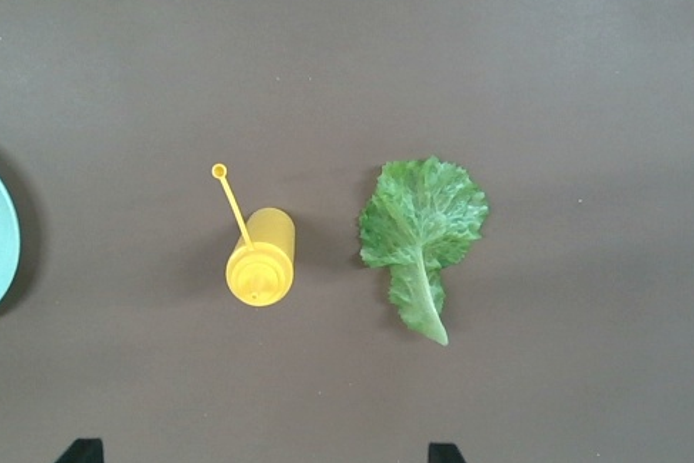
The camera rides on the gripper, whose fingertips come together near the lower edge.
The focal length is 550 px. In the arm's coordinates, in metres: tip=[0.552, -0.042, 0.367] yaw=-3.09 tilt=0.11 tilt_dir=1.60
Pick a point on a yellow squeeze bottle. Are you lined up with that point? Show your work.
Yellow squeeze bottle: at (261, 262)
Going straight down, the gripper lands at: (288, 268)
Offset right in the image: about -0.019 m
Offset up in the image: about 0.006 m
Image right, in the arm's axes = (cos(yaw), sin(yaw)) = (cos(-3.09), sin(-3.09)) = (-0.999, -0.052)
Image up, in the arm's axes = (-sin(yaw), cos(yaw)) = (0.052, -0.999)
Move = offset right * image right + offset up * image up = -0.019 * (-0.999, -0.052) + 0.006 * (0.052, -0.999) = (0.019, -0.005) m
New position = tip + move = (0.552, -0.042) + (0.019, -0.005) = (0.571, -0.047) m
Distance to move = sqrt(0.019^2 + (-0.005)^2) = 0.01965 m
Lined up (within 0.02 m)? 0.01965 < 0.02, so yes
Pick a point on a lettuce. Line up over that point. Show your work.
Lettuce: at (425, 212)
Going straight down, the gripper lands at: (288, 268)
Offset right in the image: about 0.122 m
Offset up in the image: about 0.018 m
Image right, in the arm's axes = (cos(yaw), sin(yaw)) = (cos(-3.09), sin(-3.09)) = (-0.999, -0.052)
Image up, in the arm's axes = (-sin(yaw), cos(yaw)) = (0.052, -0.999)
Move = offset right * image right + offset up * image up = 0.122 * (-0.999, -0.052) + 0.018 * (0.052, -0.999) = (-0.121, -0.024) m
New position = tip + move = (0.552, -0.042) + (-0.121, -0.024) = (0.431, -0.066) m
Distance to move = sqrt((-0.121)^2 + (-0.024)^2) = 0.123 m
Lined up already (within 0.02 m)? 0.123 >= 0.02, so no
